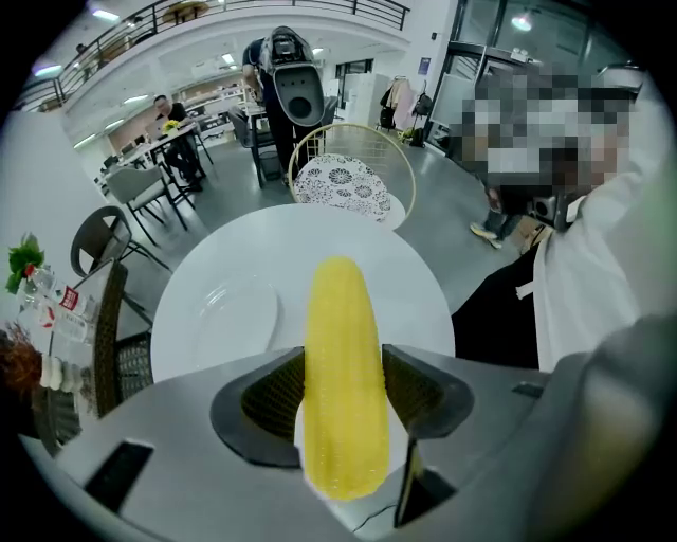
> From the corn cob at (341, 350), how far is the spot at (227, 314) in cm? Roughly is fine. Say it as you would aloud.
twenty centimetres
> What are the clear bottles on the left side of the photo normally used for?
They are normally used for holding drinks such as water.
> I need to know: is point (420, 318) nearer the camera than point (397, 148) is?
yes
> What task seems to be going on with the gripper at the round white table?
Picking up or placing corn
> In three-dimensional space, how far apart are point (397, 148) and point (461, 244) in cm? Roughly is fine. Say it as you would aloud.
one hundred thirty-four centimetres
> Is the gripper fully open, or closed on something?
Closed on an object
